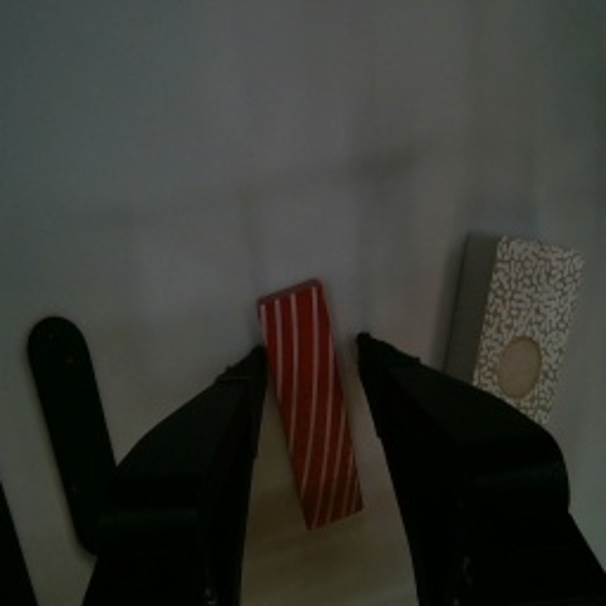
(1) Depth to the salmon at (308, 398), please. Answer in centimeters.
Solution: 13.9 cm
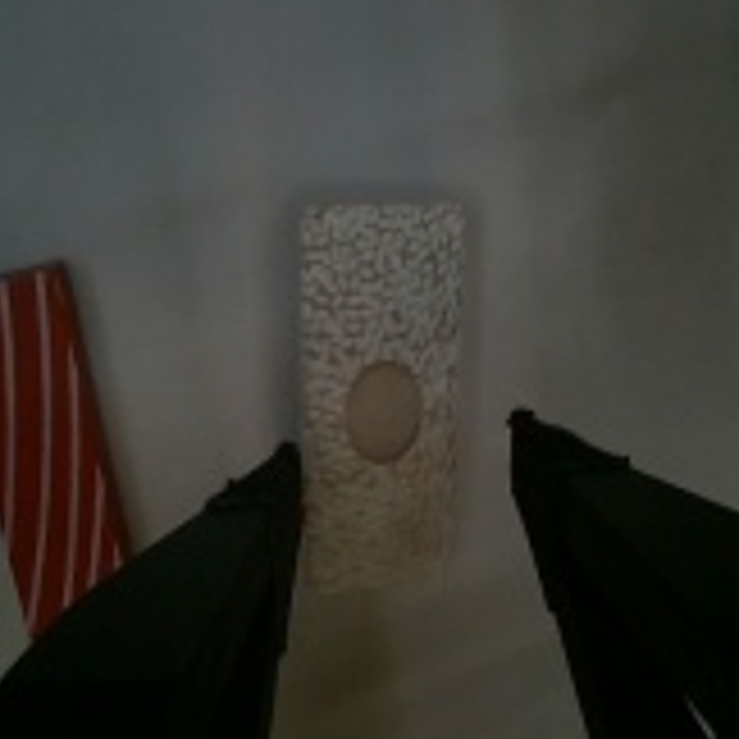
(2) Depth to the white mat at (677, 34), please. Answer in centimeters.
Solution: 17.5 cm
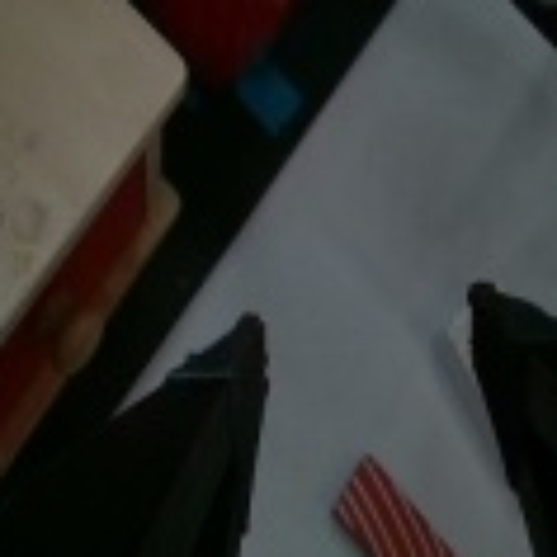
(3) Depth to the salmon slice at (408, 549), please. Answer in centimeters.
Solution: 33.1 cm
